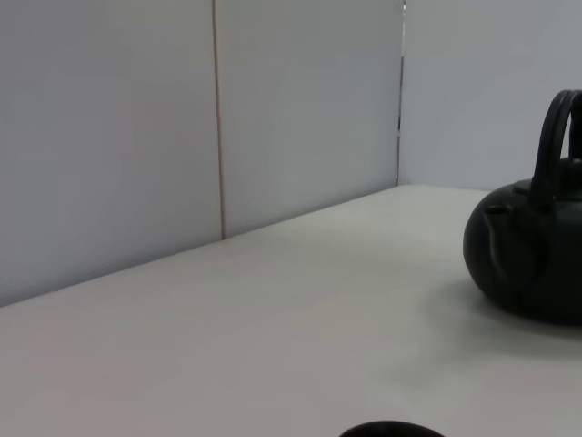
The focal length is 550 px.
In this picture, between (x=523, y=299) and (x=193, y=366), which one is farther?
(x=523, y=299)

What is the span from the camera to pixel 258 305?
0.424 metres

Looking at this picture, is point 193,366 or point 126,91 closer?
point 193,366

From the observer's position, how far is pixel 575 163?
0.383m

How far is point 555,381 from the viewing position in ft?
1.008

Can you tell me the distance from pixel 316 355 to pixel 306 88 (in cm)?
42.7

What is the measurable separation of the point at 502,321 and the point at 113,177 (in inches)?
13.35

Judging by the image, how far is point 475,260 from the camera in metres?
0.399

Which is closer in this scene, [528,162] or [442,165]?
[528,162]

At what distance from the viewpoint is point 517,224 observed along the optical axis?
351mm

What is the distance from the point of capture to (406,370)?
323 mm

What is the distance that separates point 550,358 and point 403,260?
0.197 metres

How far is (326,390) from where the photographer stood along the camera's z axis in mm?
304

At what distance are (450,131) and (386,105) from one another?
0.105m

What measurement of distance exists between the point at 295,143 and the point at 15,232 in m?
0.351

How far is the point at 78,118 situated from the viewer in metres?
0.461

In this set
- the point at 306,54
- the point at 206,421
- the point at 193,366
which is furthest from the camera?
the point at 306,54

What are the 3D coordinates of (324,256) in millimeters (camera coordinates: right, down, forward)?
(39, 35, 542)

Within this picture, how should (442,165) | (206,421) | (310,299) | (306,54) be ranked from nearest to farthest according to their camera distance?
1. (206,421)
2. (310,299)
3. (306,54)
4. (442,165)

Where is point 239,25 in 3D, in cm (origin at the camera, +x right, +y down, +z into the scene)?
(-4.7, -20.5, 58.6)

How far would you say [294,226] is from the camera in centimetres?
65.9

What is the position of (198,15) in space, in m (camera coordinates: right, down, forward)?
(-0.083, -0.200, 0.541)

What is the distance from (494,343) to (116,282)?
0.307 metres
